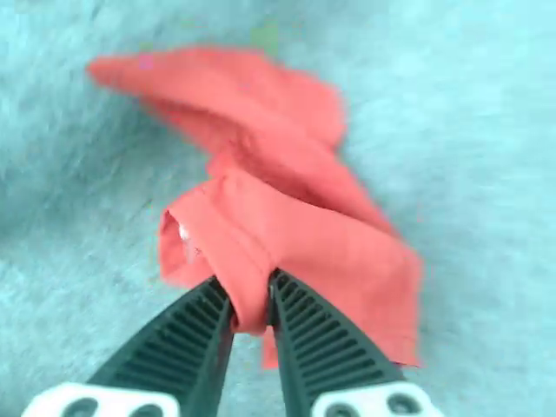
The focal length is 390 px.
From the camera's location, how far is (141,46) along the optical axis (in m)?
0.26

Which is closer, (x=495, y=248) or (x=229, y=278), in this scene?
(x=229, y=278)

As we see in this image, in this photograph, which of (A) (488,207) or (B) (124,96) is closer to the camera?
(B) (124,96)

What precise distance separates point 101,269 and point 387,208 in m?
0.21

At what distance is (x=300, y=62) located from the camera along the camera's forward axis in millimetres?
285

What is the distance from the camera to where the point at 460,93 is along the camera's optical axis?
0.32 metres

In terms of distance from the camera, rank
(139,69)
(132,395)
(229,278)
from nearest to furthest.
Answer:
1. (132,395)
2. (229,278)
3. (139,69)

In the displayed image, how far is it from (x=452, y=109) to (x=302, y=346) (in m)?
0.28

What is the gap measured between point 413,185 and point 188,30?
20.3 centimetres

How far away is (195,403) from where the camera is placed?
0.259 ft

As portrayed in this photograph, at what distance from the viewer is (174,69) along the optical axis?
24.1 cm

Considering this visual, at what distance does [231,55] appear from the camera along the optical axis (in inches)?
10.26

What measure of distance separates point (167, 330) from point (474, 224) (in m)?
0.30

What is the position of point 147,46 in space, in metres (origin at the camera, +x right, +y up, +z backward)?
(-0.093, 0.108, -0.262)

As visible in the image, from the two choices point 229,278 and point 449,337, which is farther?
point 449,337

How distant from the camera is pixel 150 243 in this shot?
0.27 meters

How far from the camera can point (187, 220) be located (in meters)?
0.14

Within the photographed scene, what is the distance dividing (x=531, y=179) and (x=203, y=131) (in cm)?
27.7

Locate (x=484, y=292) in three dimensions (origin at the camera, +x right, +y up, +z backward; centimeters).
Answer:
(16.9, -7.1, -33.6)

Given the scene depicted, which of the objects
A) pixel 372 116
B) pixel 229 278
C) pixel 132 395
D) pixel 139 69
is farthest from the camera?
pixel 372 116

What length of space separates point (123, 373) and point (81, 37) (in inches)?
9.65

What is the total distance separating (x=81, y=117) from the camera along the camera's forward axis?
0.846 ft

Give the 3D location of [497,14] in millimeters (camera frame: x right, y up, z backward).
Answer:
(170, 157, -315)
